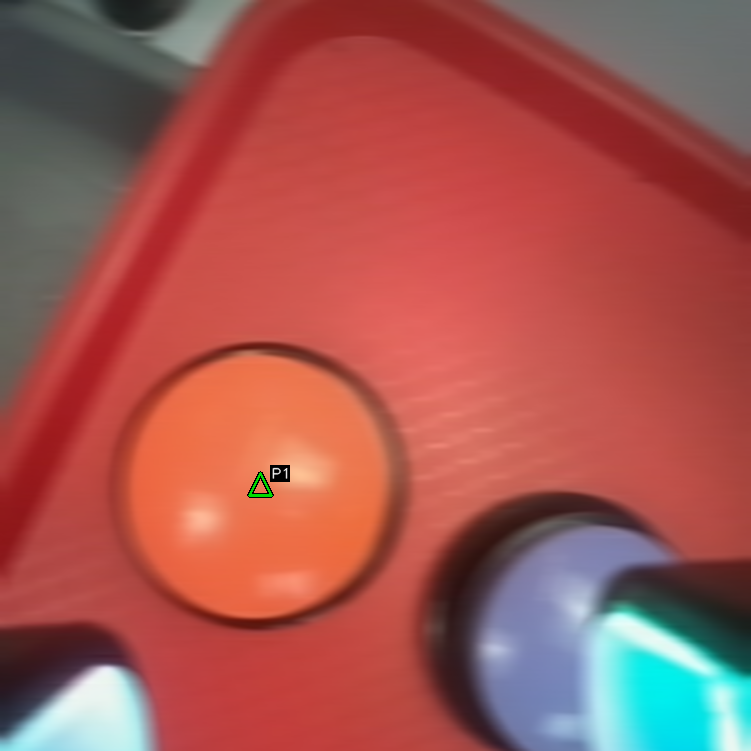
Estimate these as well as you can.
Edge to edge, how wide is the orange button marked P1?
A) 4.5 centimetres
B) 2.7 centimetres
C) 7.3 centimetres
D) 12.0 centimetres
C
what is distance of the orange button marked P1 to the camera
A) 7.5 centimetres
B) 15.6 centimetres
B
